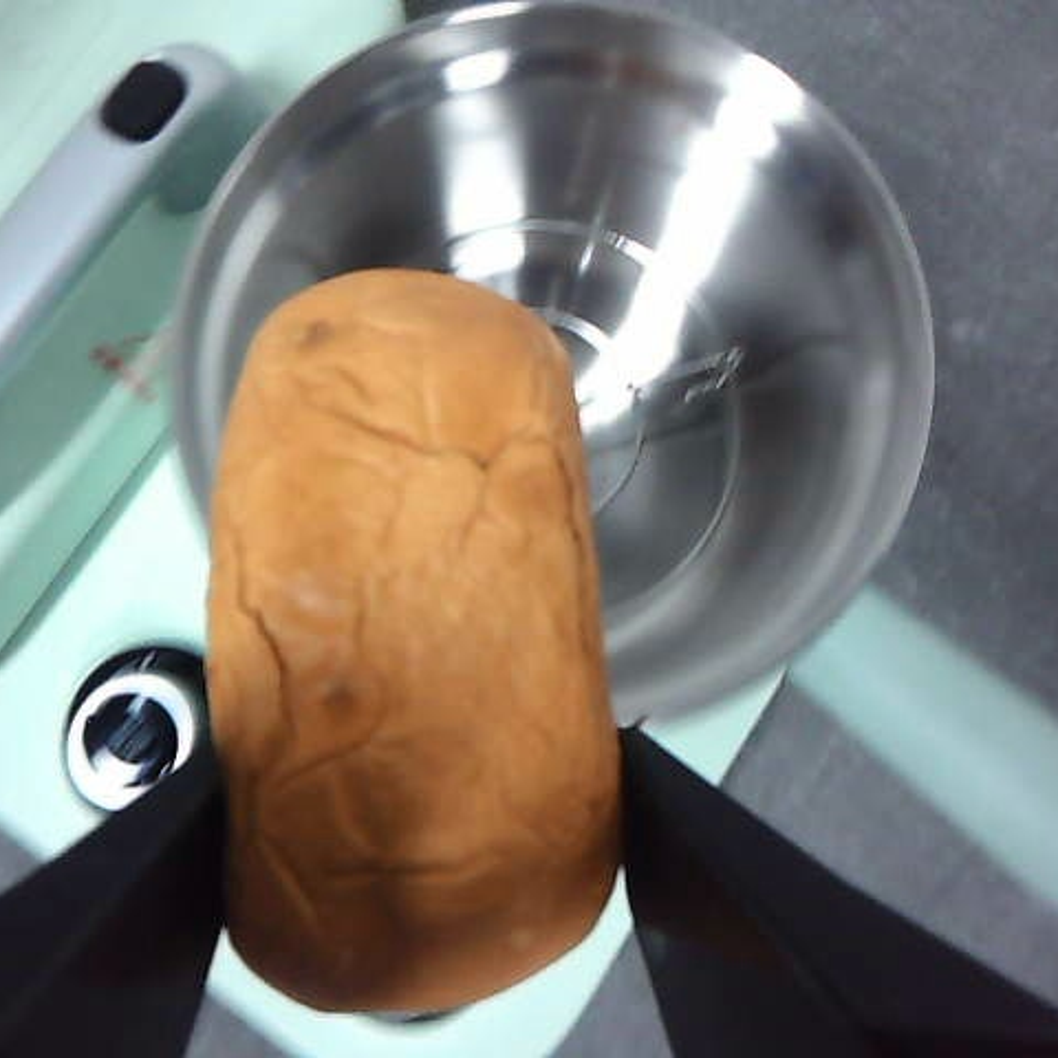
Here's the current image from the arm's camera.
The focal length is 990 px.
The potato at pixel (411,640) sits 4.0 inches from the camera.
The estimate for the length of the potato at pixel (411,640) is 3.2 inches.
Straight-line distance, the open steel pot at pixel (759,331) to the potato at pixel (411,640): 6.6 inches.
